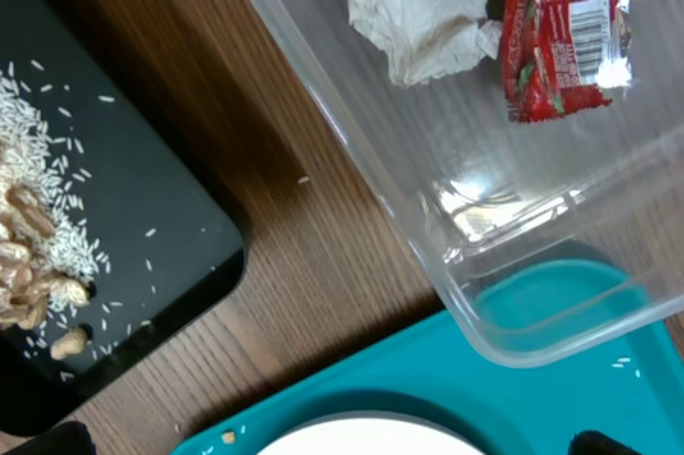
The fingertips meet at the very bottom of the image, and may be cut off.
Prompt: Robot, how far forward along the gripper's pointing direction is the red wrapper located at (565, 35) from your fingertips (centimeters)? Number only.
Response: 14.5

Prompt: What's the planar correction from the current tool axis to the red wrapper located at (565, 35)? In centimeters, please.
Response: 9.3 to the right; 7.2 up

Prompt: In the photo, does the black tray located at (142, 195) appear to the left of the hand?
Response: yep

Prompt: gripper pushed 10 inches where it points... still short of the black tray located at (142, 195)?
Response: nope

